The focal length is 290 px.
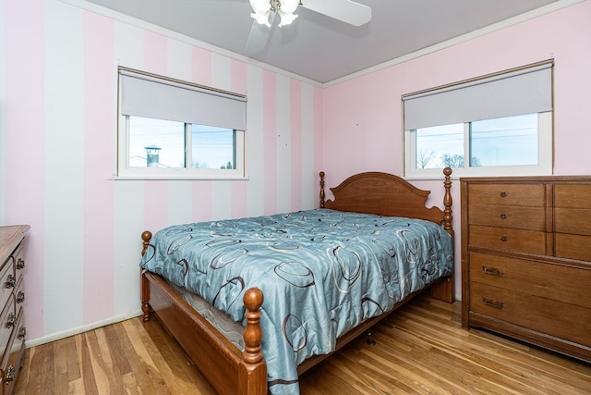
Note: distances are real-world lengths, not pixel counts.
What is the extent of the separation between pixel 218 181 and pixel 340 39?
1.78m

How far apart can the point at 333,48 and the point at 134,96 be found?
74.6 inches

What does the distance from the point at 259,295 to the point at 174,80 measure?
2.28m

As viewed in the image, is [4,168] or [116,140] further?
[116,140]

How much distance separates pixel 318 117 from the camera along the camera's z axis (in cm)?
393

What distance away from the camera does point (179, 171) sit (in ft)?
9.06

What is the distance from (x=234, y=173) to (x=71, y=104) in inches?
57.0

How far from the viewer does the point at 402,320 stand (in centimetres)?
233

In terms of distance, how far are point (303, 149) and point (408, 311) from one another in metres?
2.19

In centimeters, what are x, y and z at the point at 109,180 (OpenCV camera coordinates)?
(-146, -13, 230)

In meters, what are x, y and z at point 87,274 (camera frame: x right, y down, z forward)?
(-1.57, 0.58, 2.21)

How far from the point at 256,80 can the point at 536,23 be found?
8.21ft

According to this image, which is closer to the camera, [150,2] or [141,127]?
[150,2]

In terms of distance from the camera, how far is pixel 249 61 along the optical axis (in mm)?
3131

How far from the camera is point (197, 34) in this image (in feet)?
8.66

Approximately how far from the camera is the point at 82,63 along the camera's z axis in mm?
2168

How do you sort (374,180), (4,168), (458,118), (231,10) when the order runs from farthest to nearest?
(374,180), (458,118), (231,10), (4,168)

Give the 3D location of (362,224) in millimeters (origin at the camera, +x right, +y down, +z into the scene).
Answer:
(576, 230, 2520)

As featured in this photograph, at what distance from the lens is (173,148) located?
9.08 ft

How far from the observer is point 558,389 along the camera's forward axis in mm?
1528

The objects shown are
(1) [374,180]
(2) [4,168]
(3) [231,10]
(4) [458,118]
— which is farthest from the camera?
(1) [374,180]

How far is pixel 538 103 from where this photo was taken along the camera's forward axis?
2301 mm

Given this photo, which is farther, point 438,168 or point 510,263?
point 438,168
